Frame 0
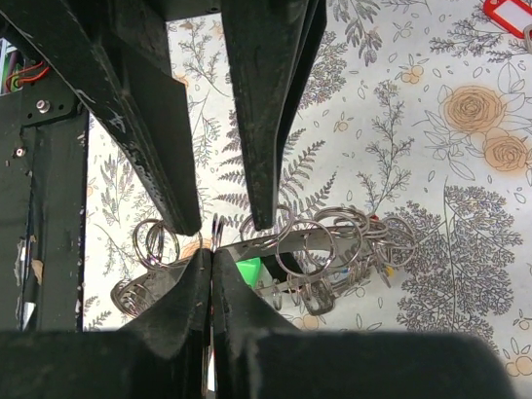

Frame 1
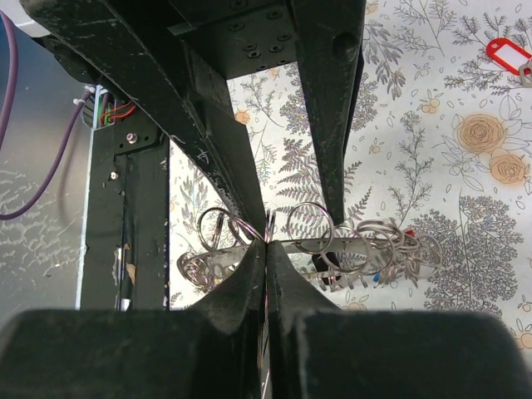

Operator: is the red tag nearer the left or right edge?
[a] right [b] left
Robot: [a] right
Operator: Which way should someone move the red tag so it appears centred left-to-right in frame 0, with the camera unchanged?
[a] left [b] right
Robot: [a] left
